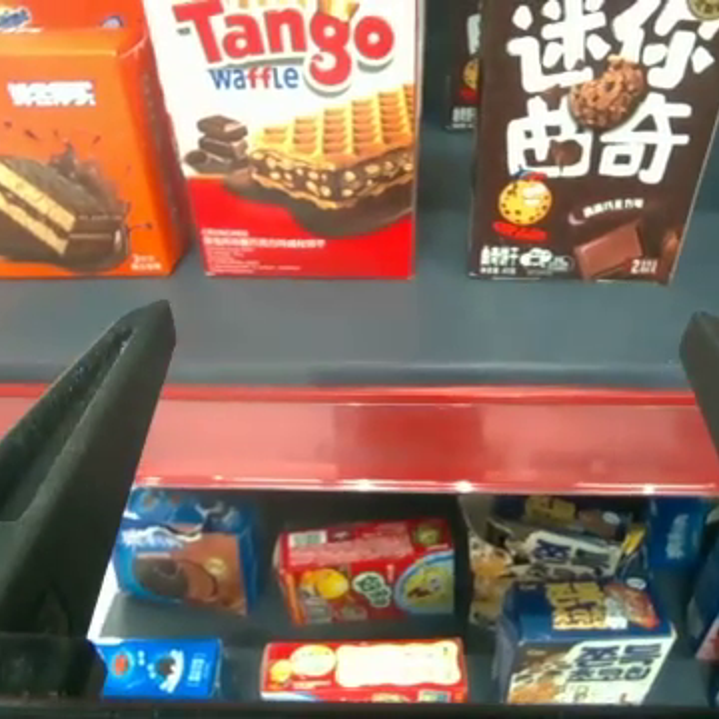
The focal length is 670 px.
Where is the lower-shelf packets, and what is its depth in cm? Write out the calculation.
Location: (366, 570)
Edge pixels: (278, 577), (452, 566)
Size in pixels = √((452 - 278)² + (577 - 566)²) = 174 px
True size ≈ 14.7 cm
Distance from the camera = focal length · true size / size in pixels = 670 · 14.7 / 174 = 56.6 cm
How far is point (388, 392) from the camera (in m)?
0.250
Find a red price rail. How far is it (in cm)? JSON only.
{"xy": [416, 440], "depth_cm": 25.3}
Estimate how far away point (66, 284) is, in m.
0.306
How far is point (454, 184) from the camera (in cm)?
37.5
